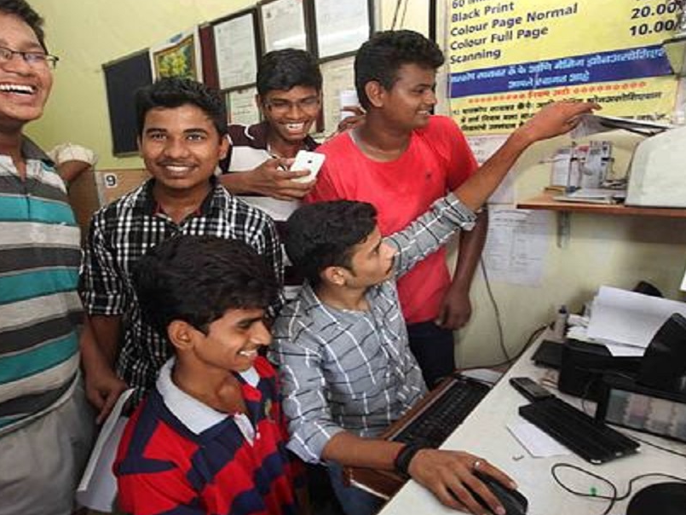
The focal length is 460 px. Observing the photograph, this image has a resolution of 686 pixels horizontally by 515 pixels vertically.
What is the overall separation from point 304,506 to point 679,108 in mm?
1498

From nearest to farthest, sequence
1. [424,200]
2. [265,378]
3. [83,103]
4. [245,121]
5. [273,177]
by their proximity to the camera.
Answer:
[265,378]
[273,177]
[424,200]
[245,121]
[83,103]

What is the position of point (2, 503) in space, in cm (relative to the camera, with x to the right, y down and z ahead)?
(-74, 54, 95)

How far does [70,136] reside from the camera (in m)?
3.16

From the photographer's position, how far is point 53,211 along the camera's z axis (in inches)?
39.4

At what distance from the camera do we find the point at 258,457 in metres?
1.01

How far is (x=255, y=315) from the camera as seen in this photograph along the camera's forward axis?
38.5 inches

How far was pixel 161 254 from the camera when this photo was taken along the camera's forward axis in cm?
96

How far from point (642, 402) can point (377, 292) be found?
65cm

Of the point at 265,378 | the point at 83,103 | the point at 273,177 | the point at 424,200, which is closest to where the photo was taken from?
the point at 265,378

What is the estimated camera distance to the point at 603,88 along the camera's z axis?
1.45 m

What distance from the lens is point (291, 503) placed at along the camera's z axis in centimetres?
111

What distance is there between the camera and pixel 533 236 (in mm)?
1686

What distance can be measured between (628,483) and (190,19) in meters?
2.43

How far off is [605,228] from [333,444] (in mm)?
1152

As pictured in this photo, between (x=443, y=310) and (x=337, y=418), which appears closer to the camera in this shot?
(x=337, y=418)

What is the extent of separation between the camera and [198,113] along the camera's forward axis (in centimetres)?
125

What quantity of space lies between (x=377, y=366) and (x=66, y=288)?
78 cm

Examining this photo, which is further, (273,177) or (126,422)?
(273,177)

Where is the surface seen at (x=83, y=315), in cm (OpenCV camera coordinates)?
(-66, 15, 112)

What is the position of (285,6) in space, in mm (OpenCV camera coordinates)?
(-239, -1023, 1890)

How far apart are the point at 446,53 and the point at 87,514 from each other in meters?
2.16
